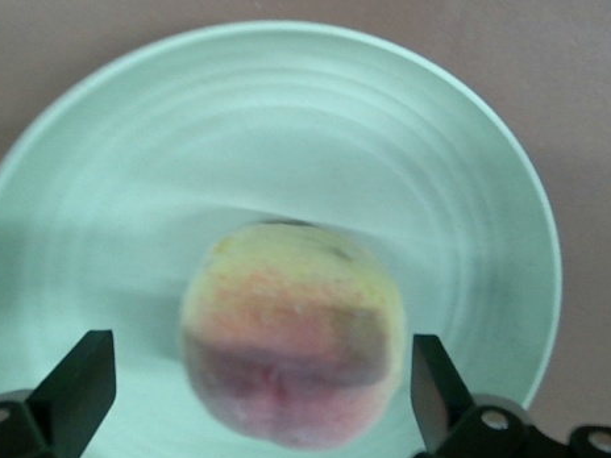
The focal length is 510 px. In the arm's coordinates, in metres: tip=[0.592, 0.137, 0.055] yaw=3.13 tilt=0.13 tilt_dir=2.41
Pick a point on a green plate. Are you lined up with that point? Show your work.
Green plate: at (216, 130)
Spot straight below the gripper: (266, 335)
Offset right in the image ≈ -0.016 m
Offset up in the image ≈ 0.064 m
Image right, in the arm's axes = (cos(yaw), sin(yaw)) = (cos(3.13), sin(3.13)) = (-1.000, 0.012)
Image up, in the arm's axes = (-sin(yaw), cos(yaw)) = (-0.012, -1.000)
Move = offset right * image right + offset up * image up = -0.016 * (-1.000, 0.012) + 0.064 * (-0.012, -1.000) = (0.015, -0.064) m
Goal = tip + move = (0.592, 0.137) + (0.015, -0.064) = (0.607, 0.073) m
Length of the move = sqrt(0.015^2 + (-0.064)^2) = 0.066 m
Lined up (within 0.02 m)? 0.066 >= 0.02, so no
